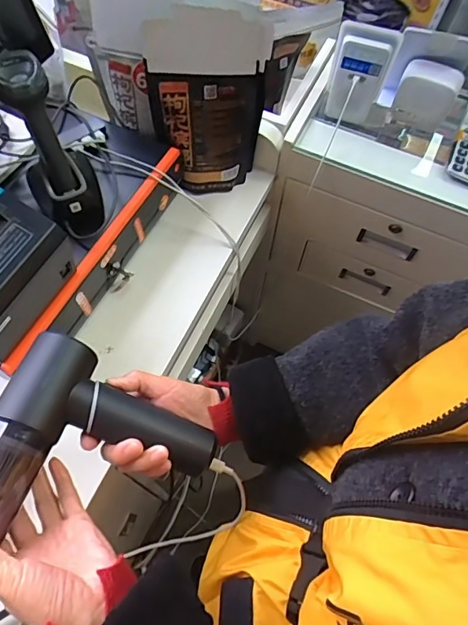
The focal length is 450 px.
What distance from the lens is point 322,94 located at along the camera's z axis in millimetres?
749

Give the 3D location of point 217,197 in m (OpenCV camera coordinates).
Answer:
(-0.028, -0.198, 0.769)

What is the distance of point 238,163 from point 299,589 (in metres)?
0.592

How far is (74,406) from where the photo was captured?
1.283 feet

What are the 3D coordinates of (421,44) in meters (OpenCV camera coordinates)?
(0.265, -0.379, 0.627)

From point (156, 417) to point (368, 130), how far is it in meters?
0.814

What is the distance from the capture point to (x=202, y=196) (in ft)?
2.493

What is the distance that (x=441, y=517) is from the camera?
0.204 metres

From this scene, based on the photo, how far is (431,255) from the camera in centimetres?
78.0

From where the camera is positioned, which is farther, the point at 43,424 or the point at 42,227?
the point at 42,227

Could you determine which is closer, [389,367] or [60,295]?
[389,367]

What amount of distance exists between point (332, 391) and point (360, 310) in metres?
0.766

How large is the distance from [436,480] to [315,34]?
2.858 ft

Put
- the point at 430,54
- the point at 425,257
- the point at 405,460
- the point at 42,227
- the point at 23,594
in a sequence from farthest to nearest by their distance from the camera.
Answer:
the point at 425,257
the point at 430,54
the point at 42,227
the point at 23,594
the point at 405,460

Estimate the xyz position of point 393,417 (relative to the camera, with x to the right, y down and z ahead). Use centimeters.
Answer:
(10.7, 7.0, 30.4)

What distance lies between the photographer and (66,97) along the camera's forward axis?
0.718 metres

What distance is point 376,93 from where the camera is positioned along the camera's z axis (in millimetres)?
707

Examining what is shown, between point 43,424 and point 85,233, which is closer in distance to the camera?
point 43,424

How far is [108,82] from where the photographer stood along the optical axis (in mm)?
649

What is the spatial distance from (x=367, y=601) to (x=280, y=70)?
0.801m

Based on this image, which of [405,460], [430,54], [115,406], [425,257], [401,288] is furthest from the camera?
[401,288]

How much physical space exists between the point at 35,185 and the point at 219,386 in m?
0.383

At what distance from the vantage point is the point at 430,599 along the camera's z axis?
7.63 inches
